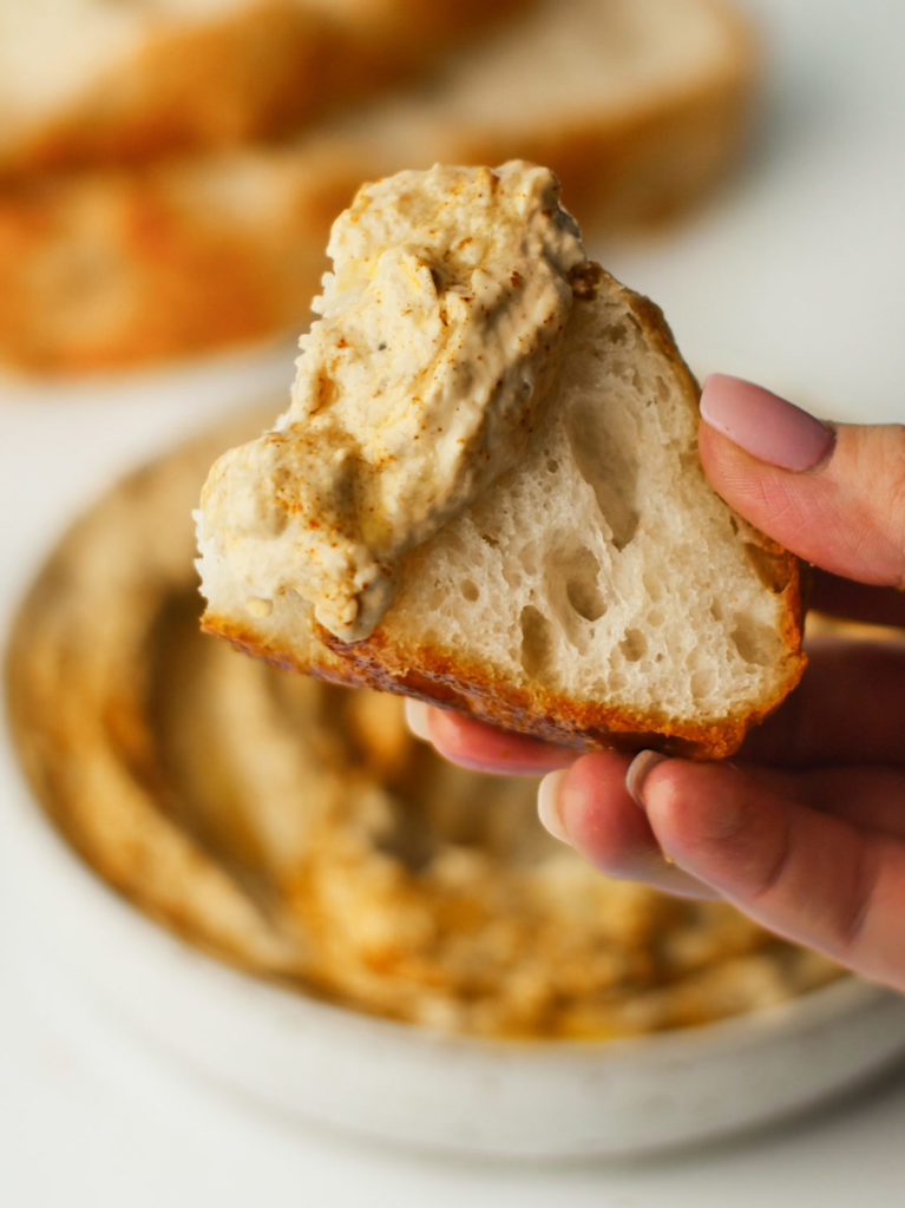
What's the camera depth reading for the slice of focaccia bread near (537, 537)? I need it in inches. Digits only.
9.5
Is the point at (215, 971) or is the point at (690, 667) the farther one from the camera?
point at (215, 971)
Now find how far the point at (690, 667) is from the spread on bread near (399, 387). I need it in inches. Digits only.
1.9
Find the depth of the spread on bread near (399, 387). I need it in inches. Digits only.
9.0
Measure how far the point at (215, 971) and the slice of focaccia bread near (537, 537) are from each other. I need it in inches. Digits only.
3.4
